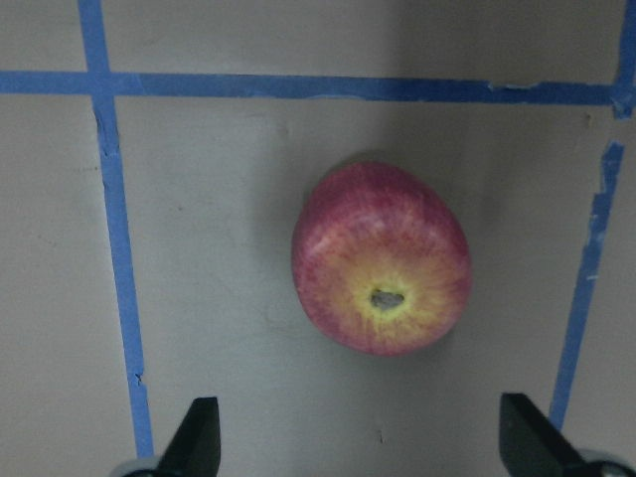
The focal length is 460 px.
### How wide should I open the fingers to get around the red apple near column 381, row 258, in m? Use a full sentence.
The red apple near column 381, row 258 has a width of 0.074 metres.

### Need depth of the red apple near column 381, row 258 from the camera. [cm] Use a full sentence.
The estimated depth of the red apple near column 381, row 258 from the camera is 16.9 centimetres.

